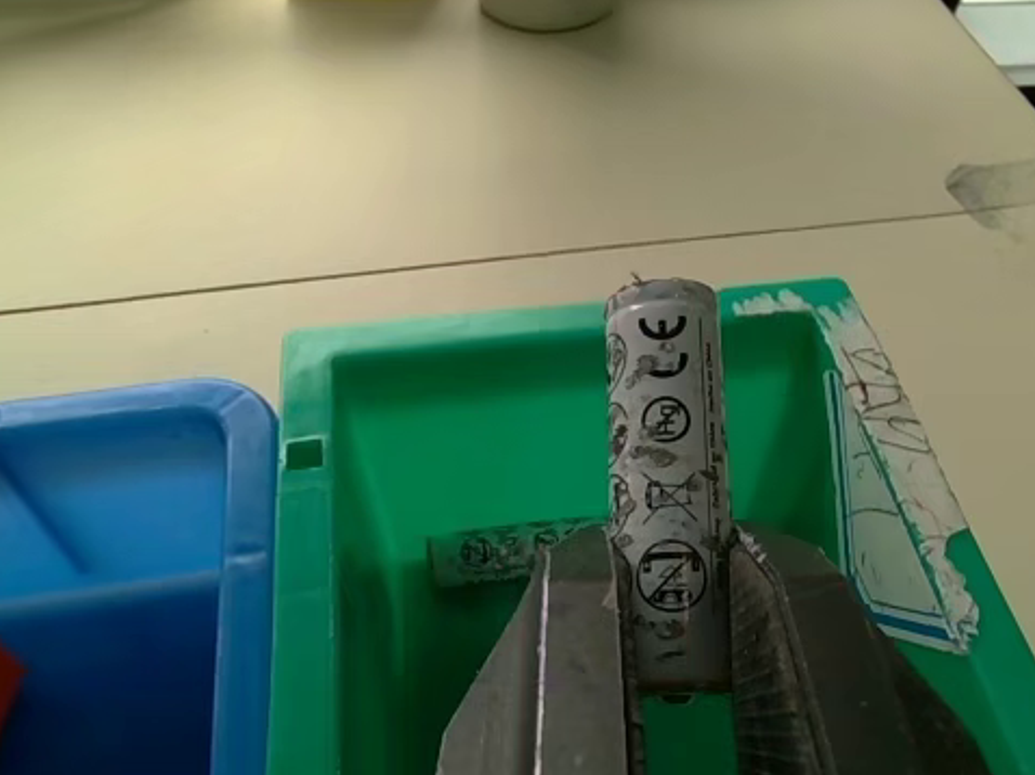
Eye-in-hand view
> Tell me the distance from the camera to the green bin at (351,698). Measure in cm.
Depth: 13.9 centimeters.
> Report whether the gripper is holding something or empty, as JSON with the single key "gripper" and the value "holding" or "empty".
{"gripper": "holding"}
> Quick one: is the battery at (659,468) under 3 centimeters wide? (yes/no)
yes
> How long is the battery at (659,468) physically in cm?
It's about 4.7 centimeters long.
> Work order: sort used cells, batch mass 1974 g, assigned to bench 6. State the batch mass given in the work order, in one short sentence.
The batch mass is 1974 g.
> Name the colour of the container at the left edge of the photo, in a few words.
Bright blue
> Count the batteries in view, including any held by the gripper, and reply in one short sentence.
There are two batteries in view.
